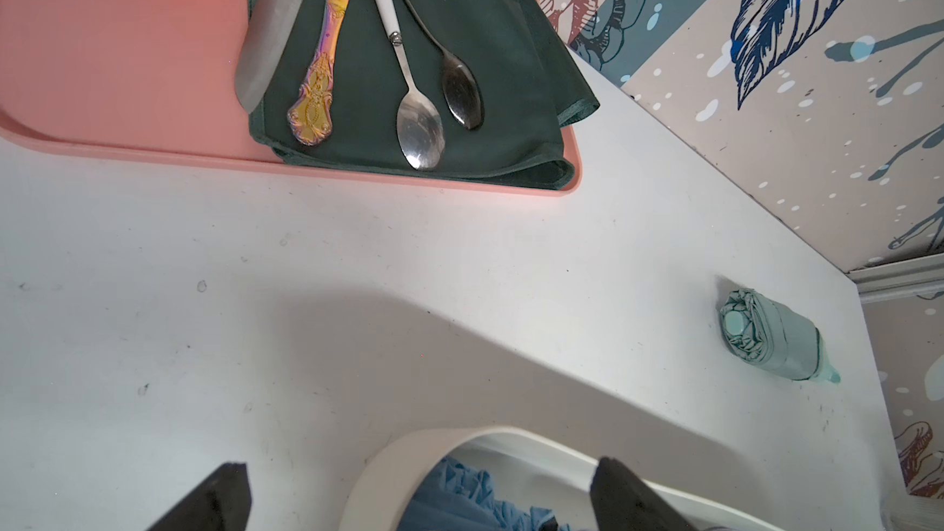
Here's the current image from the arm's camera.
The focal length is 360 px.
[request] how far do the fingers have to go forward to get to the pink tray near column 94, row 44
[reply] The pink tray near column 94, row 44 is 15.0 centimetres ahead.
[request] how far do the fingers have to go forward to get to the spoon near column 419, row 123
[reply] The spoon near column 419, row 123 is 20.6 centimetres ahead.
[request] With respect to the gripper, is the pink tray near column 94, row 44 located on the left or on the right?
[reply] Hmm, left.
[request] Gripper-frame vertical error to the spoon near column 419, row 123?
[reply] In gripper coordinates, the vertical correction needed to align with the spoon near column 419, row 123 is 5.9 centimetres up.
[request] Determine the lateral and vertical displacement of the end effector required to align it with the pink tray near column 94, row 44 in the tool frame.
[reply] Move 16.5 centimetres to the left and 10.1 centimetres up.
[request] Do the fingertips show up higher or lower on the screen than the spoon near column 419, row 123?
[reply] In the frame, the fingertips appear lower than the spoon near column 419, row 123.
